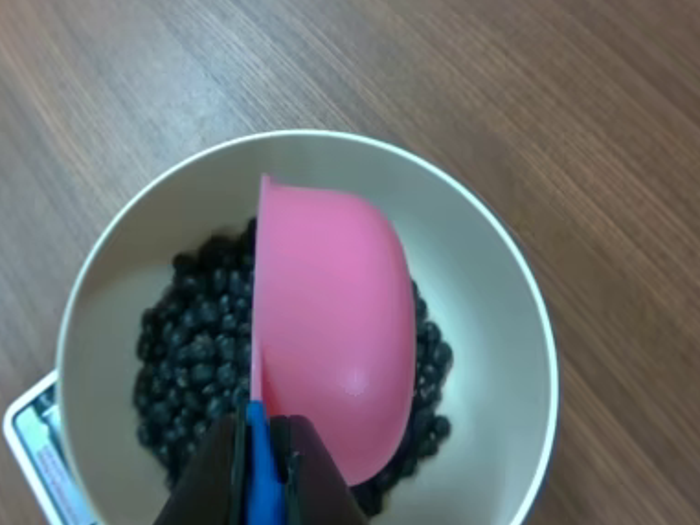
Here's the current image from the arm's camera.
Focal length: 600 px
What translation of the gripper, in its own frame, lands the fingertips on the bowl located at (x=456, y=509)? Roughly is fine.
Move the gripper 3 inches right, 4 inches down and 3 inches forward.
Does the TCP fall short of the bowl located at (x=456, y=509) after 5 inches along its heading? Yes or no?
No.
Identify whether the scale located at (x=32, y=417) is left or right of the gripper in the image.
Confirmed: left.
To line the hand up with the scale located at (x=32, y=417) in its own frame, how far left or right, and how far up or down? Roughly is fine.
You'd move 5 inches left and 5 inches down.
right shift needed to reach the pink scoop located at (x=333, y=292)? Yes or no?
Yes.
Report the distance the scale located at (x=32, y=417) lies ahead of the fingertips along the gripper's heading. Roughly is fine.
6 inches.
